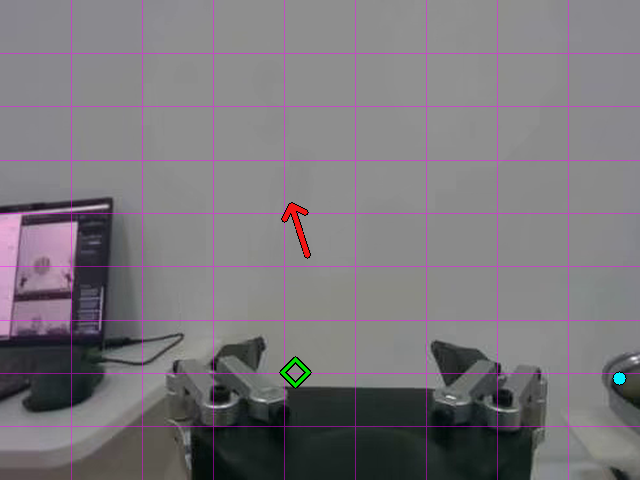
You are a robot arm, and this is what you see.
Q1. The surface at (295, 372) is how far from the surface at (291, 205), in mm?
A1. 271

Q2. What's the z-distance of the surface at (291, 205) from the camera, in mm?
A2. 696

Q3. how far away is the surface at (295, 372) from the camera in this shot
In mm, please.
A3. 698

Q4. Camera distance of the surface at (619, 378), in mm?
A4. 426

